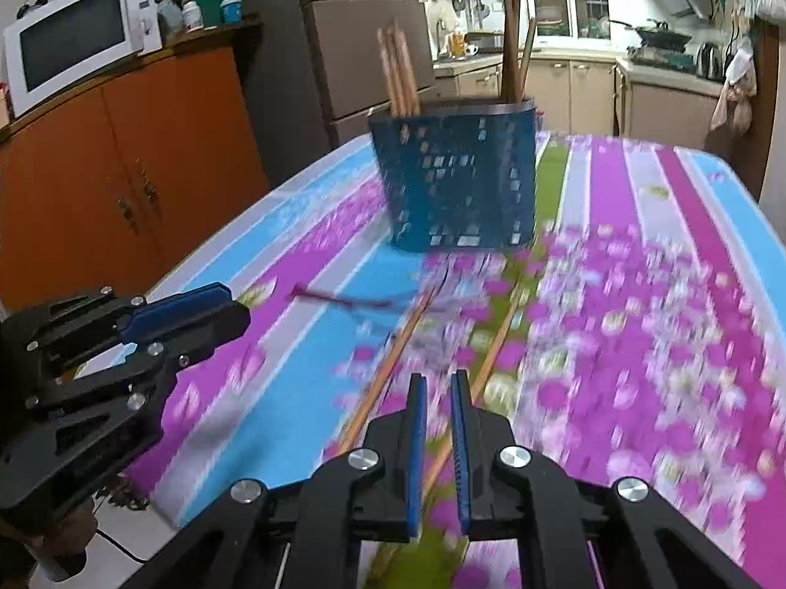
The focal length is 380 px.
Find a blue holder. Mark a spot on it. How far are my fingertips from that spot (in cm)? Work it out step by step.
Where the fingertips would meet: pixel (442, 399), depth ≈ 12.9 cm
Blue holder: pixel (459, 164), depth ≈ 30.9 cm
Ahead = object depth - fingertip depth = 30.9 - 12.9 = 18.0 cm
Right of the fingertips ≈ 1.6 cm
Down from the fingertips ≈ -14.7 cm
Straight-line distance = √(ahead² + right² + down²) = √(18.0² + 1.6² + (-14.7)²) = 23.3 cm
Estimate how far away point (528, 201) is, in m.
0.34
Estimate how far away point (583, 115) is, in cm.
272.2
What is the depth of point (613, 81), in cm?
240.6
